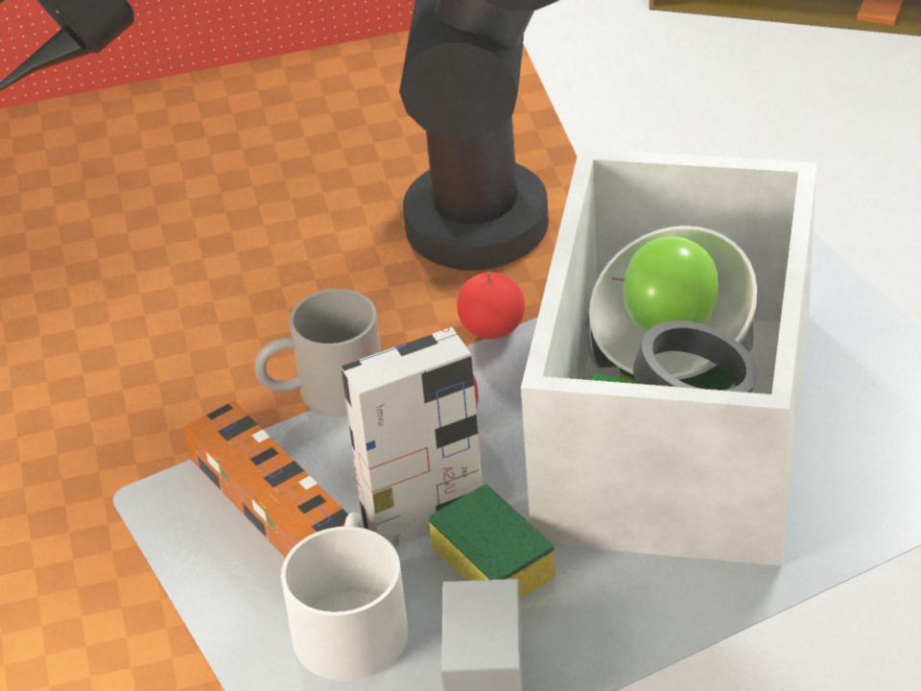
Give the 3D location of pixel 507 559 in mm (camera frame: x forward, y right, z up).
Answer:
(1694, 37, -166)

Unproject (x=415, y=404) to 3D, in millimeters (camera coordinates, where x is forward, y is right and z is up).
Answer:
(1676, -34, -45)

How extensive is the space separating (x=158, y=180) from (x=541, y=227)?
0.40m

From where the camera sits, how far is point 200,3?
2.24m

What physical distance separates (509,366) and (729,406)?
13.29 inches

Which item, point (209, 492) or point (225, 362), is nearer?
point (209, 492)

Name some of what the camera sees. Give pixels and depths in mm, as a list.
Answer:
- box [413,433]: 1693 mm

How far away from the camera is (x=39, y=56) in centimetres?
198.9

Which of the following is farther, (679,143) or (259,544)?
(679,143)

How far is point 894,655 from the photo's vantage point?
2.51 meters

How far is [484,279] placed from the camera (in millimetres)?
1919

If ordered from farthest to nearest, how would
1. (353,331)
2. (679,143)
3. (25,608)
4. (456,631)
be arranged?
(679,143) > (353,331) > (25,608) > (456,631)

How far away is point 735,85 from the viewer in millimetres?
3358

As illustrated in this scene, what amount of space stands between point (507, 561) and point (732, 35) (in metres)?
1.93

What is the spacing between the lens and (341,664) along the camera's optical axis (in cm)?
165.1

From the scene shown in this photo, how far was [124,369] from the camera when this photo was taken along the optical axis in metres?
1.95

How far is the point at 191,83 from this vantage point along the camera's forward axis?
7.466 ft

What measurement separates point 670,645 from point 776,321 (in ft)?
1.25
